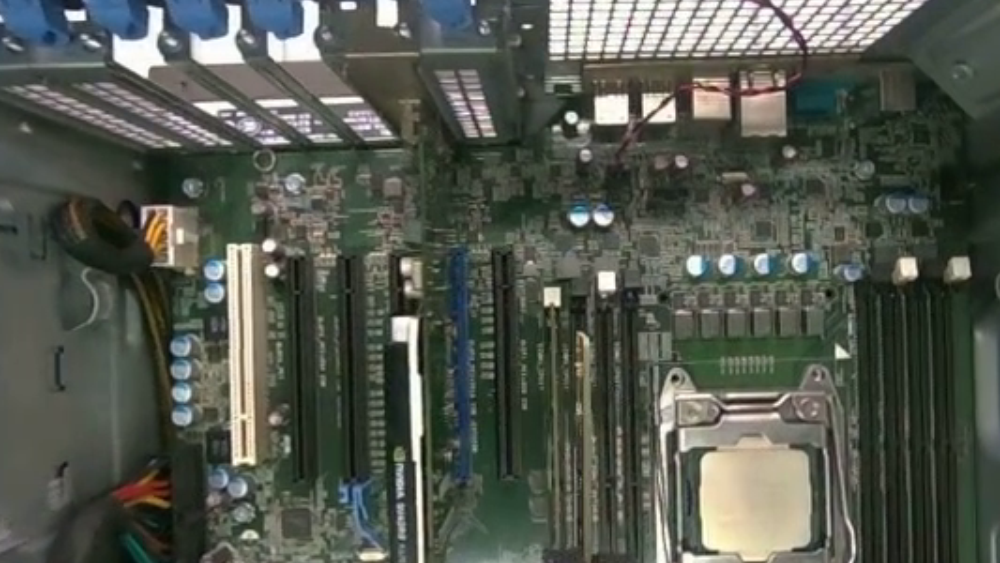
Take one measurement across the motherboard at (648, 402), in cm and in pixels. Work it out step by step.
Physical size ≈ 31.5 cm
Edges: (175, 419), (970, 392)
Size in the image = sqrt((970 - 175)^2 + (419 - 392)^2) = 795 px
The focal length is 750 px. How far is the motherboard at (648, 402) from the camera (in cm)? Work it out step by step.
Distance = focal length * physical size / size in the image = 750 * 31.5 / 795 = 29.7 cm
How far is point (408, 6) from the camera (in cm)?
18.9
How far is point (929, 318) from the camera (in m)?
0.294
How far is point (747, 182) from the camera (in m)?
0.287
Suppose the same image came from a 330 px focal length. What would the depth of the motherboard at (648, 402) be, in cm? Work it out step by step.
Distance = focal length * physical size / size in the image = 330 * 31.5 / 795 = 13.1 cm
